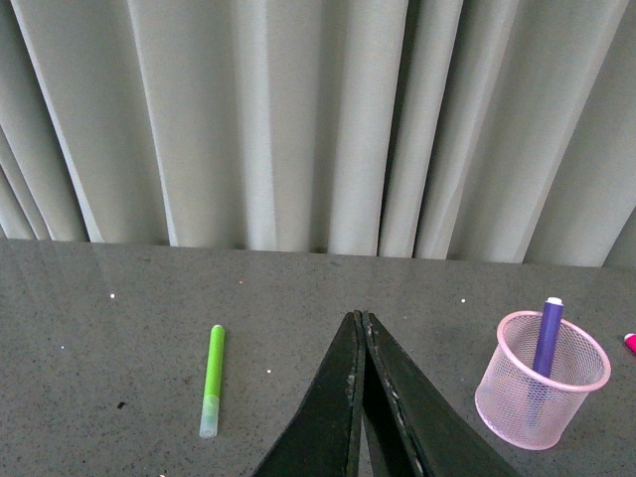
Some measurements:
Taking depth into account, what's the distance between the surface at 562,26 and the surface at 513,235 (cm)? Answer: It comes to 28.6 cm.
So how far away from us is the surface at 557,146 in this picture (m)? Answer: The camera is 0.518 m from the surface at 557,146.
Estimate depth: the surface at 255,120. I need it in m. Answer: It's 0.524 m away.
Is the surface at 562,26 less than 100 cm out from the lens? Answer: yes
